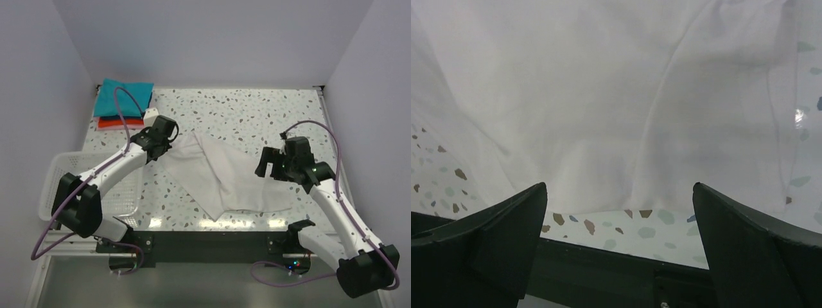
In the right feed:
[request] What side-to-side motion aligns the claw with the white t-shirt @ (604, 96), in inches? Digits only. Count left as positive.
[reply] 0.5
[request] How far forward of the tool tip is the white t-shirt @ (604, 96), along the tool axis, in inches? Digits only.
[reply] 3.9
